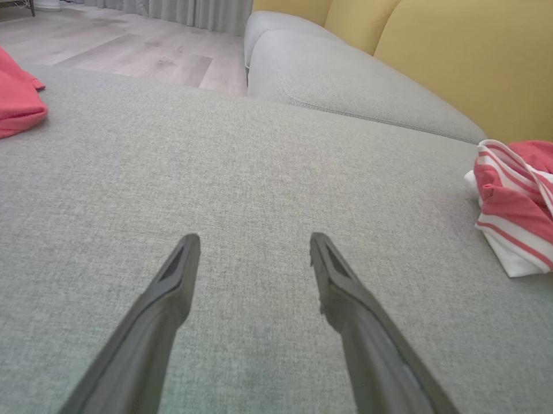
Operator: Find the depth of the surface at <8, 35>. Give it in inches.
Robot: 60.5 inches
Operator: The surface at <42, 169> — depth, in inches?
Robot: 6.9 inches
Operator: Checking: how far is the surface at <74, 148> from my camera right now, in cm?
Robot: 20.0 centimeters
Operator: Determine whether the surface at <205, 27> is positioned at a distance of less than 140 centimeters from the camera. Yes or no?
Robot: No
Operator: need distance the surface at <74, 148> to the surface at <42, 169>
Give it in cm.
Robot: 3.0 centimeters
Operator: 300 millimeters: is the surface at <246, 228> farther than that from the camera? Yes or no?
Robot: No
